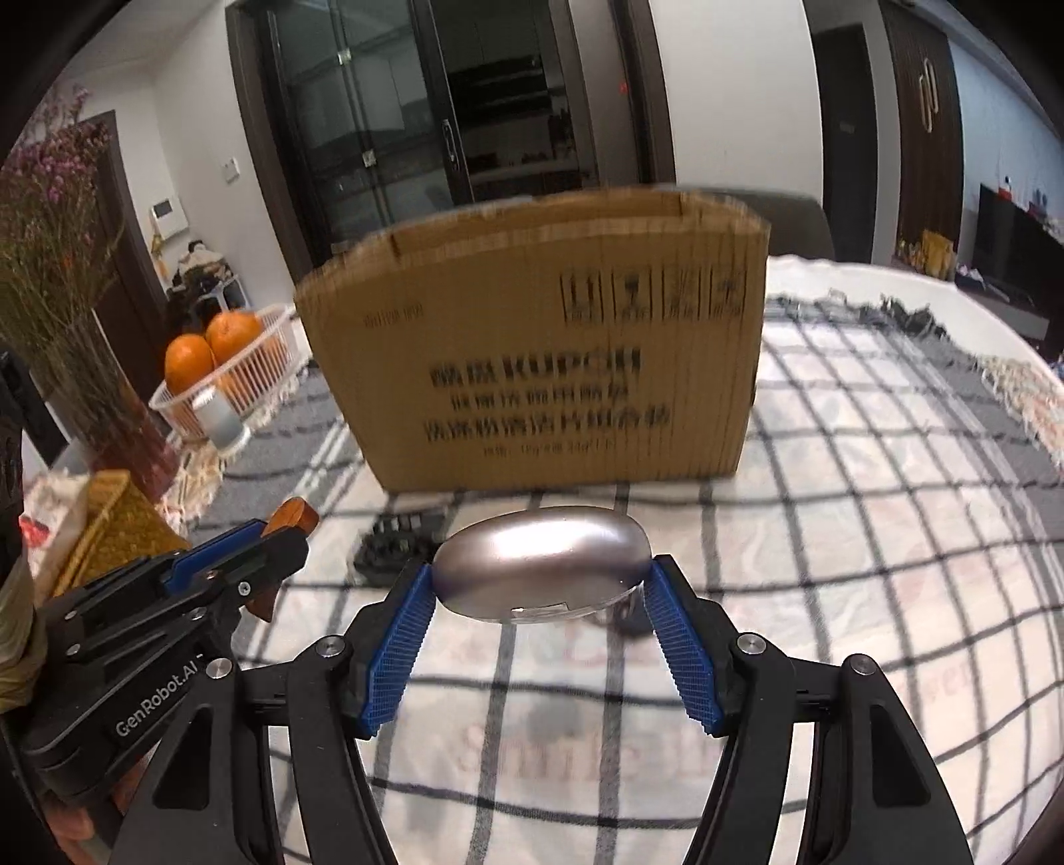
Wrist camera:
**the metallic oval case how wide
I need it in m.**
0.030m

**how long is the metallic oval case
I need it in m.**
0.059m

